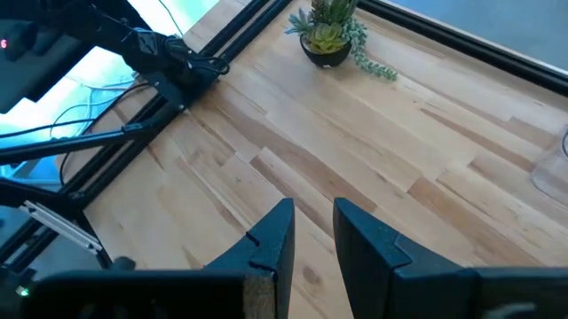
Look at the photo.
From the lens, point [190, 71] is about 609 millimeters away.
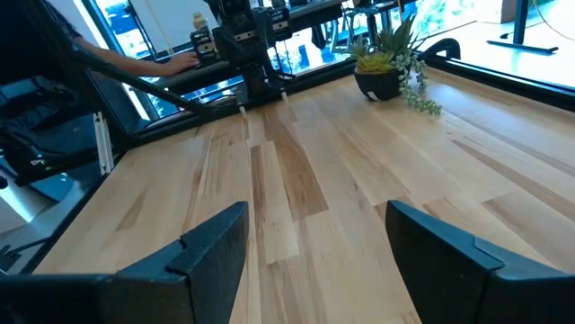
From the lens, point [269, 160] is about 471 millimeters away.
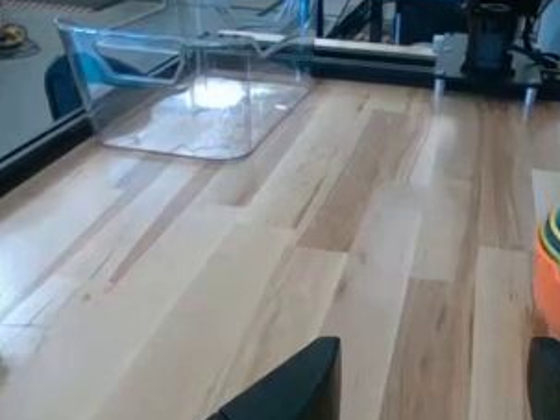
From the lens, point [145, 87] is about 539 millimeters away.
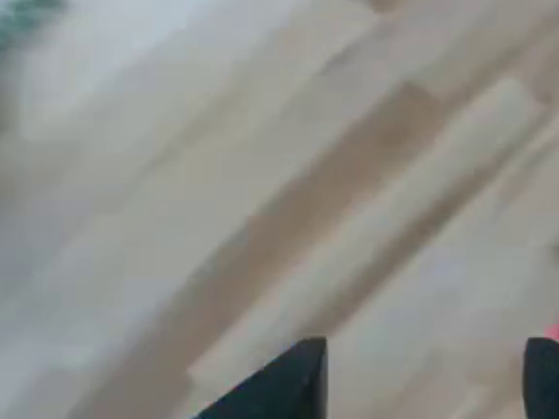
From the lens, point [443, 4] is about 430 millimeters away.
